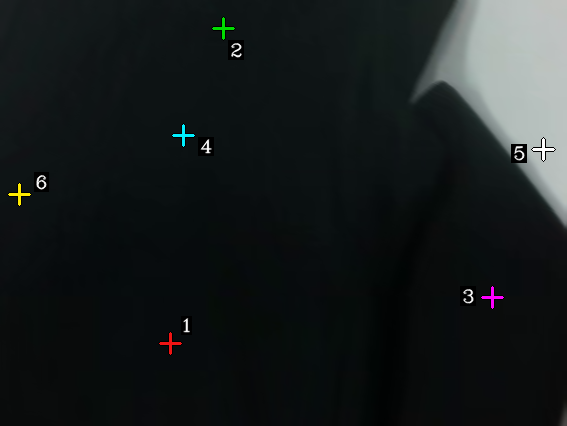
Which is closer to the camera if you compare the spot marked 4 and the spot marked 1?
the spot marked 1
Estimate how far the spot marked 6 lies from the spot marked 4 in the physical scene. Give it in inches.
approx. 5.5 inches
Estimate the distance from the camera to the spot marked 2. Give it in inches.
approx. 15.6 inches
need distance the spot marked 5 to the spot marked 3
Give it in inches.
approx. 2.2 inches
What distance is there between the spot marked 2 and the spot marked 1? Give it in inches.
approx. 7.2 inches
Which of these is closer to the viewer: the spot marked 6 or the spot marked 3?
the spot marked 3
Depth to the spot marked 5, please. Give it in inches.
approx. 9.7 inches
